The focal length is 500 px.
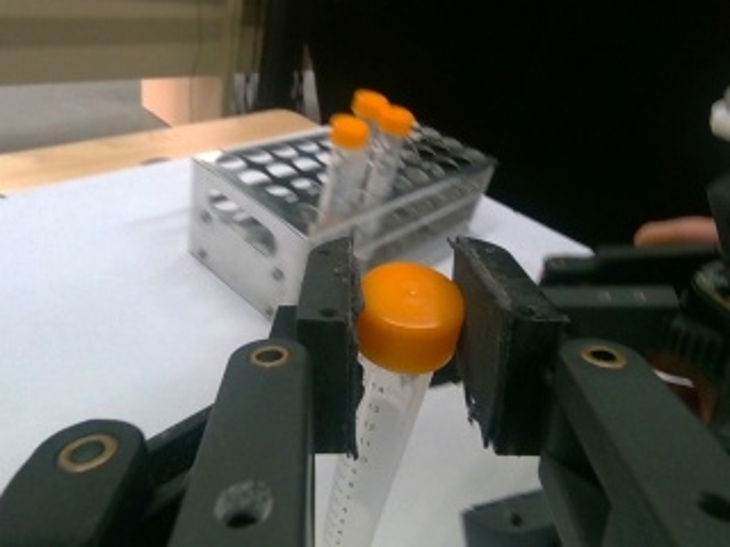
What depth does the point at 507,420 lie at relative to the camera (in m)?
0.08

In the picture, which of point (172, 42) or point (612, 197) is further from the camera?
point (172, 42)

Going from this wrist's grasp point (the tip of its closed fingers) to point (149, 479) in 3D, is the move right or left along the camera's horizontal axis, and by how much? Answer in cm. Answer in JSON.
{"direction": "left", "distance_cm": 3.4}

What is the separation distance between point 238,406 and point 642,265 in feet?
0.51

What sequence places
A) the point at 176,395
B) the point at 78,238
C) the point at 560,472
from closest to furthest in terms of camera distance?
the point at 560,472, the point at 176,395, the point at 78,238

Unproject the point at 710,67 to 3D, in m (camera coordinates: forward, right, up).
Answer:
(0.833, 0.577, 0.345)

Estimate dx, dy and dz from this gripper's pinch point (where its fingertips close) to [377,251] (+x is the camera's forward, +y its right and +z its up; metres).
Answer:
(0.243, 0.002, 0.017)

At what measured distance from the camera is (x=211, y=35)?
5.267ft

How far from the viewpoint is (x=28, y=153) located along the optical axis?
44.2 centimetres

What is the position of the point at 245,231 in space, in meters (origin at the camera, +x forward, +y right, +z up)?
(0.307, -0.075, 0.026)

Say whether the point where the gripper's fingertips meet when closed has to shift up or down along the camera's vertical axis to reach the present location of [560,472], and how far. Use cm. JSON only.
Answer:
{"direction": "down", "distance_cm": 2.9}

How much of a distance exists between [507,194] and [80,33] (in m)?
1.23

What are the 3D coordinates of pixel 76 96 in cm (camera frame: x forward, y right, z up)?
(212.7, -126.5, 77.5)

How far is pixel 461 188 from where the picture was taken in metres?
0.41

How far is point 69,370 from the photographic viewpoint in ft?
0.82

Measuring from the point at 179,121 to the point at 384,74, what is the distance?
1119 mm

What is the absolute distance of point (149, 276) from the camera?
32.3 centimetres

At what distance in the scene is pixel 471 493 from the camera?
251mm

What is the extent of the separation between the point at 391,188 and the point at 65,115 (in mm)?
2135

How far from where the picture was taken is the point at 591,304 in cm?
16.2

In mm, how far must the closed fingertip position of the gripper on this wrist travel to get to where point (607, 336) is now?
91

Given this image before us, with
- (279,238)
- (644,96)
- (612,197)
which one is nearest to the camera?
(279,238)

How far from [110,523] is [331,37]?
1.52m

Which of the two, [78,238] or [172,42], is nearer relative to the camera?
[78,238]

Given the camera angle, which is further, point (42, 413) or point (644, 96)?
point (644, 96)

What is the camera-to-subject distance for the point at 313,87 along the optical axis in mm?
1526

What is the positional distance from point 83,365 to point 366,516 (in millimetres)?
195
